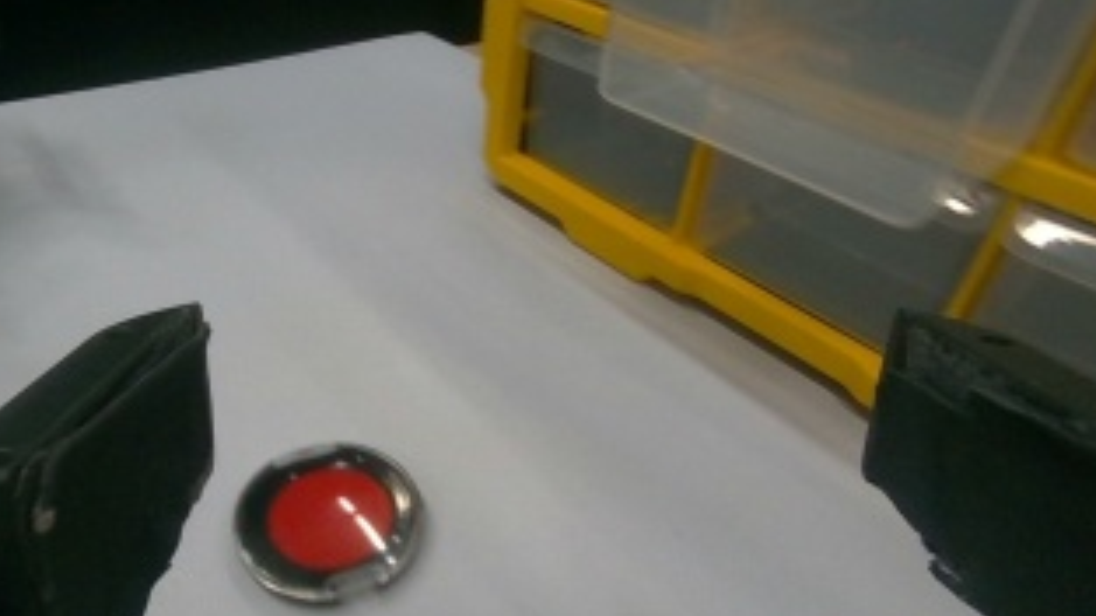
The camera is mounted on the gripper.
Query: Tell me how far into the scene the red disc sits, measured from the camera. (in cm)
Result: 25.0 centimetres.
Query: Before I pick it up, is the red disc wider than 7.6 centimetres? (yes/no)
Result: No.
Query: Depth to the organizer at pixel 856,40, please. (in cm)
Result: 20.1 centimetres.
